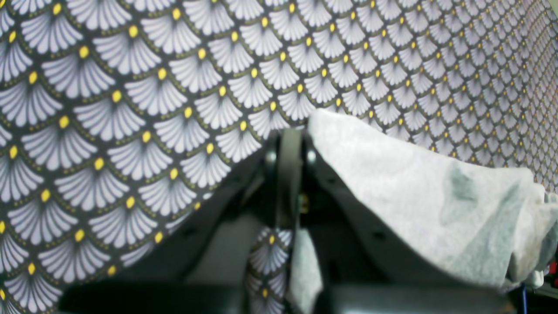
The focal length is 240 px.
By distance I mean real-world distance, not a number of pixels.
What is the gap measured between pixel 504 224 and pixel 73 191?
1.124ft

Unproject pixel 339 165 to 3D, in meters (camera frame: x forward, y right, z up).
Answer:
(0.169, 0.040, -0.004)

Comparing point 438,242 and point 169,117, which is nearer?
point 169,117

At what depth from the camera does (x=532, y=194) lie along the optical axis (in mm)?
285

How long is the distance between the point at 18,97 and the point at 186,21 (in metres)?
0.099

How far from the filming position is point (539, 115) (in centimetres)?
37.4

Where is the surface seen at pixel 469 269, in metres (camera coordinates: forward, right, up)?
(0.226, 0.179, -0.106)

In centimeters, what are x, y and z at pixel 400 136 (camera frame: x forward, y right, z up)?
(23.9, 11.8, 2.3)

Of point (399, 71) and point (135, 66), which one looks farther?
point (399, 71)

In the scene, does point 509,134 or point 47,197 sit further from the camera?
point 509,134

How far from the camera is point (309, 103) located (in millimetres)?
193

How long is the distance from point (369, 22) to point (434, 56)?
97 mm

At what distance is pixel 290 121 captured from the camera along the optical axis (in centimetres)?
18.6

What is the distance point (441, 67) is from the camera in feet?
0.869

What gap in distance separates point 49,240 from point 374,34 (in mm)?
281

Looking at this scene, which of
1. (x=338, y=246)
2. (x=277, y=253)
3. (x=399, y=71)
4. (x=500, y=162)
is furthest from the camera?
(x=500, y=162)

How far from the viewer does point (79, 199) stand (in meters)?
0.130

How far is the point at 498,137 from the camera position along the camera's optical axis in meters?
0.314

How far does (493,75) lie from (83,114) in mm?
441

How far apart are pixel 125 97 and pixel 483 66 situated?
395mm

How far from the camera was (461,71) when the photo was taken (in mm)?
280

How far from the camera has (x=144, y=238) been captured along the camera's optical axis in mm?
144

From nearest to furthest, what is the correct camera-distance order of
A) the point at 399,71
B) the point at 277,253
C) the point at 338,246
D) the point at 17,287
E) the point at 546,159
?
the point at 338,246 → the point at 17,287 → the point at 277,253 → the point at 399,71 → the point at 546,159
